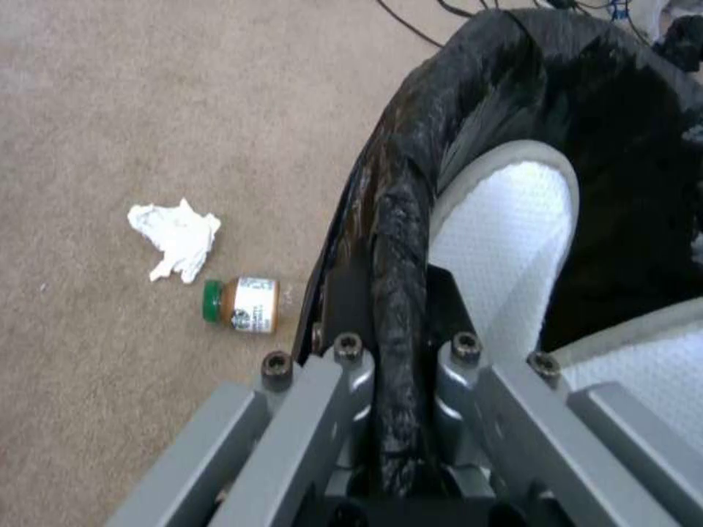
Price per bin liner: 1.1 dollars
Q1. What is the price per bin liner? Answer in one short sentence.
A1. Each bin liner costs 1.1 dollars.

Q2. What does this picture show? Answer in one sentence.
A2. It shows a robot gripper at the edge of a black-bagged bin, beside a bottle and a crumpled tissue on a carpeted floor.

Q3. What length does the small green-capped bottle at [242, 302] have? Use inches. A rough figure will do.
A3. 4 inches

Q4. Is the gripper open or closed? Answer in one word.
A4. Open

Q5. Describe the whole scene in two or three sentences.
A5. A grey gripper is at the rim of a bin lined with a black plastic bag, with white textured pads visible inside the bin's opening. On the beige carpet to the left lie a crumpled white tissue and a small bottle with a green cap. Some dark cables run across the floor at the top.

